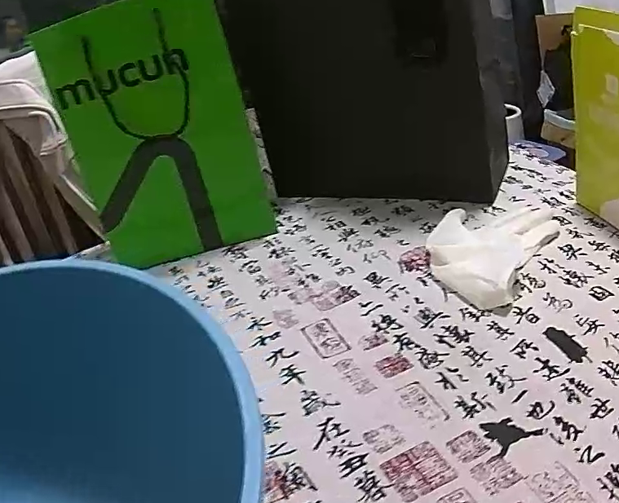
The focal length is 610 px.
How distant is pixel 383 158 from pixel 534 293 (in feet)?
0.80

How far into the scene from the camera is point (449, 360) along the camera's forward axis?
1.354ft

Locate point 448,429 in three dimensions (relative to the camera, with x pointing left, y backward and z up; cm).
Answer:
(-8.7, -35.5, -10.5)

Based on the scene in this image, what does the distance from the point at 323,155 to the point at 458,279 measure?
0.26m

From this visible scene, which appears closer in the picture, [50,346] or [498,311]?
[50,346]

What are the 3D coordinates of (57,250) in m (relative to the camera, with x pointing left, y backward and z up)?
(0.561, -1.288, 0.017)

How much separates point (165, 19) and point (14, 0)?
1637mm

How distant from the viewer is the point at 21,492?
6.31 inches

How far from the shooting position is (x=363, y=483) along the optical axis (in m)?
0.33

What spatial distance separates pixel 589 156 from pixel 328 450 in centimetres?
39.3

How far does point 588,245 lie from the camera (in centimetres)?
51.8

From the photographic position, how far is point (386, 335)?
0.45 meters

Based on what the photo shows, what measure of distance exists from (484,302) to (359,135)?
10.24 inches

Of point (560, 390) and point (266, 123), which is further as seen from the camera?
point (266, 123)

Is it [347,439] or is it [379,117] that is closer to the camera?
[347,439]

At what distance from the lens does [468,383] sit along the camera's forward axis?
1.276 ft

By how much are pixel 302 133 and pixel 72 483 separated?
55.0 centimetres

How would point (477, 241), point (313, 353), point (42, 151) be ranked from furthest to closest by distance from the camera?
1. point (42, 151)
2. point (477, 241)
3. point (313, 353)

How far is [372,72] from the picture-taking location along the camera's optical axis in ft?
1.97

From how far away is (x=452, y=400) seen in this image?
377 mm

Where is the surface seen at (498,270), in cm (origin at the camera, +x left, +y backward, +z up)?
(-14.8, -46.1, -1.0)

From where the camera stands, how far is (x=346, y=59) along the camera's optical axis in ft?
1.98

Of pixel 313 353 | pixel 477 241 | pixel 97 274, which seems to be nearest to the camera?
pixel 97 274
